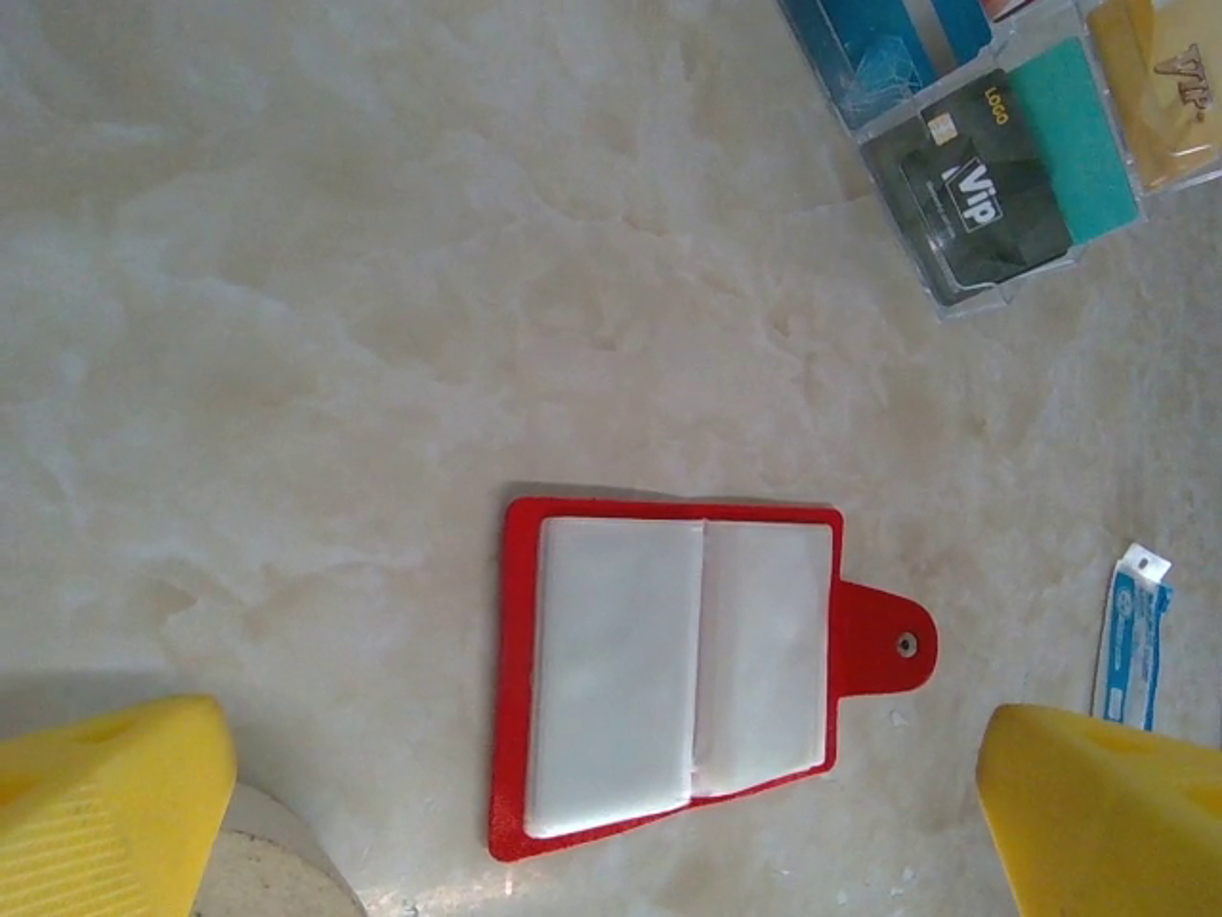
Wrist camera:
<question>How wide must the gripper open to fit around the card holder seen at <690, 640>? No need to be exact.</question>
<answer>103 mm</answer>
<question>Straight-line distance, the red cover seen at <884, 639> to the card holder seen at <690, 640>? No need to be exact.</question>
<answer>93 mm</answer>
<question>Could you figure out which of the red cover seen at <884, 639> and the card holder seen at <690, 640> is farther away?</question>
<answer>the red cover</answer>
